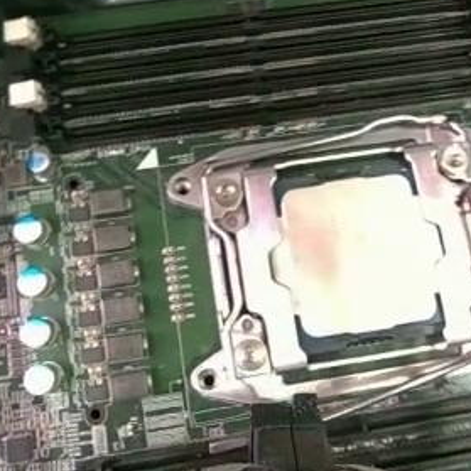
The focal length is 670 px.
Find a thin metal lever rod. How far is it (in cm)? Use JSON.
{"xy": [417, 382], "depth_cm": 18.8}
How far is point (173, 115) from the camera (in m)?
0.205
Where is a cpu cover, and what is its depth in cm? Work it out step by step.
Pixel: (247, 265)
Endpoints: (325, 137), (374, 389)
Span in the image = √((374 - 325)² + (389 - 137)²) = 257 px
True span ≈ 7.4 cm
Distance = focal length · true span / span in the image = 670 · 7.4 / 257 = 19.3 cm
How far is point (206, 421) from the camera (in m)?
0.185
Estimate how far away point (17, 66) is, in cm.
19.1
